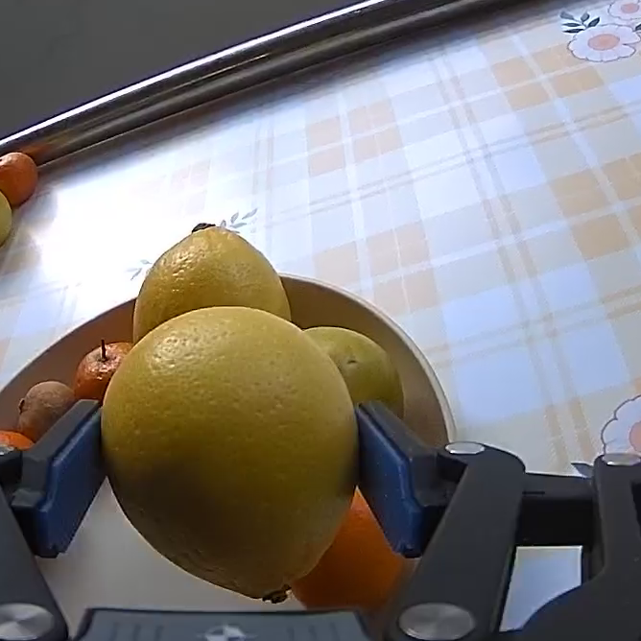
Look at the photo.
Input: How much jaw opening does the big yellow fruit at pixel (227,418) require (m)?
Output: Best guess: 0.047 m.
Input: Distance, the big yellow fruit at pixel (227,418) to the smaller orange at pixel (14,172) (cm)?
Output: I'd say 37.8 cm.
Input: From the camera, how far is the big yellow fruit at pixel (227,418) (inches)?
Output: About 4.4 in from the camera.
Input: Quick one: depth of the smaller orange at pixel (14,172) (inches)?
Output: Close to 18.0 in.
